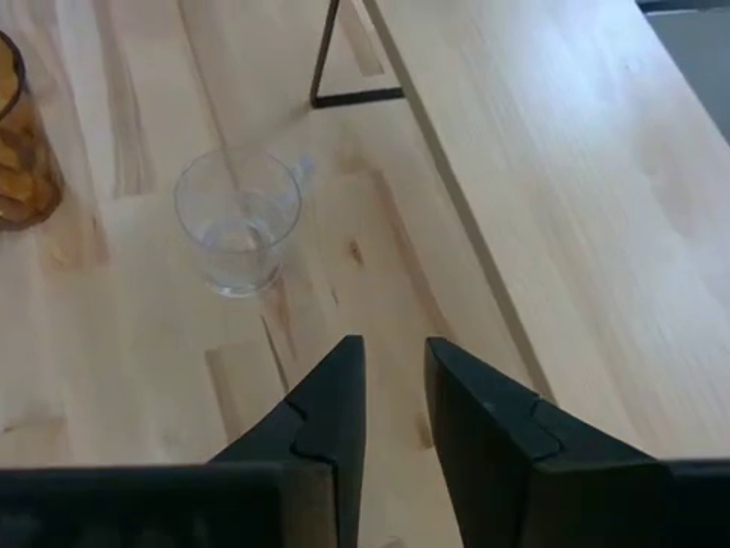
### tool tip to the cup located at (238, 187), distance please
Use millimetres.
Around 309 millimeters

